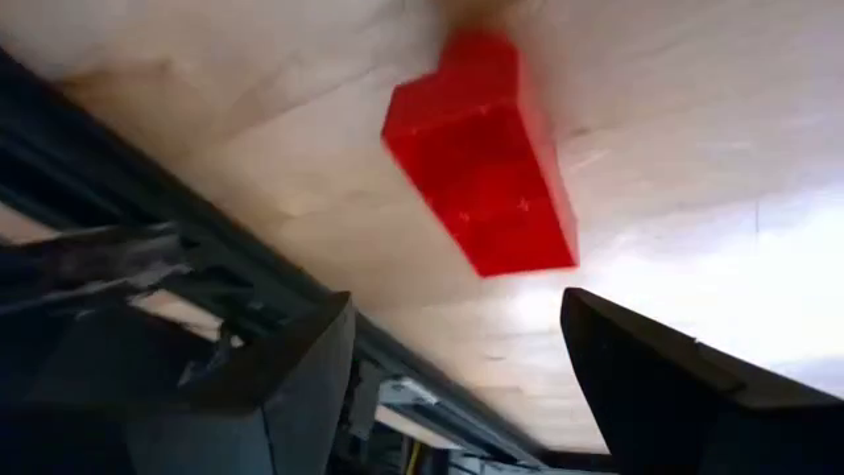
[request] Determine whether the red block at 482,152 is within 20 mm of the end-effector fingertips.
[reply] No.
